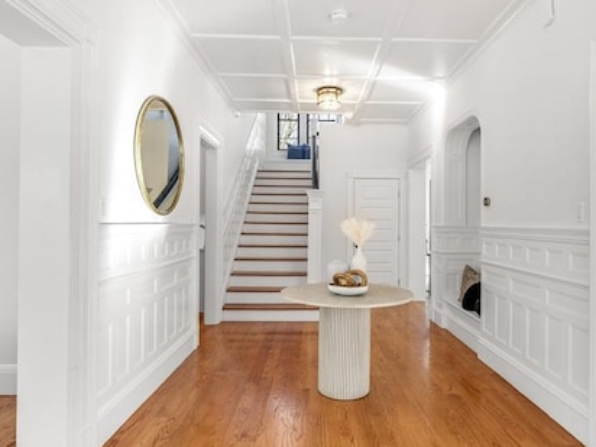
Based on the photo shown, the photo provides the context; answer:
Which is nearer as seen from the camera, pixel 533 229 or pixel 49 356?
pixel 49 356

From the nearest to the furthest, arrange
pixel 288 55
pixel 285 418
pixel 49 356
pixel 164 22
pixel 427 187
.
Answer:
pixel 49 356
pixel 285 418
pixel 164 22
pixel 288 55
pixel 427 187

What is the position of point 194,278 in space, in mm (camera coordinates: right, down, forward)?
(-994, 540, 4321)

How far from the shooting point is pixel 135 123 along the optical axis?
2.89 metres

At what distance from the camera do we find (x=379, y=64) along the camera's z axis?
13.5 feet

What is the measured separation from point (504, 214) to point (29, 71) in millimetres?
3223

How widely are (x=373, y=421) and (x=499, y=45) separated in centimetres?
296

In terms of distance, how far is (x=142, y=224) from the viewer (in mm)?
2991

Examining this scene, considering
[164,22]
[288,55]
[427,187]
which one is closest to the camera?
[164,22]

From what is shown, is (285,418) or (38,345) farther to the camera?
(285,418)

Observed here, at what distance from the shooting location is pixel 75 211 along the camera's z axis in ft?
7.18

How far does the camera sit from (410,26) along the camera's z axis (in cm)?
329

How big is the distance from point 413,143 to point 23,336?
18.2 feet

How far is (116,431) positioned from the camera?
2572 millimetres

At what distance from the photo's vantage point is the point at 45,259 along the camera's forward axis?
7.05 ft

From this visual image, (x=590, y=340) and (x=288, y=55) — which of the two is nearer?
(x=590, y=340)

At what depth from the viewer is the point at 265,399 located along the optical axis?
2968mm

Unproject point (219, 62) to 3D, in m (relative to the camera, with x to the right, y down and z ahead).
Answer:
(-0.73, -1.53, 4.22)

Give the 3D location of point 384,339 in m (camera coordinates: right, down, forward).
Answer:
(0.93, 1.23, 4.52)

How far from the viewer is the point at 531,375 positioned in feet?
9.31

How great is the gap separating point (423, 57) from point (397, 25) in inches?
30.5

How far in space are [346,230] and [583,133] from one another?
65.0 inches

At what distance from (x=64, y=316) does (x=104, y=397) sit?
2.09ft
